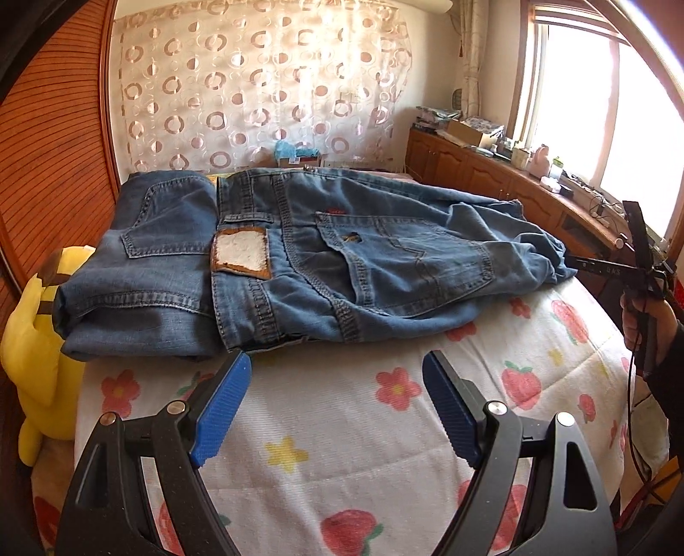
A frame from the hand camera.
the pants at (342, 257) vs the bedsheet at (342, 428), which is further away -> The pants.
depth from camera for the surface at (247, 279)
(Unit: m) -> Approximately 0.194 m.
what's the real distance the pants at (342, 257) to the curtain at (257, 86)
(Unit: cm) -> Approximately 192.0 cm.
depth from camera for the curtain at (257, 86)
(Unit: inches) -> Approximately 55.7 in.
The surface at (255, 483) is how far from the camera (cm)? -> Approximately 11.8 cm.
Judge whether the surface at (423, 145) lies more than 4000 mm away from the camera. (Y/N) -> N.
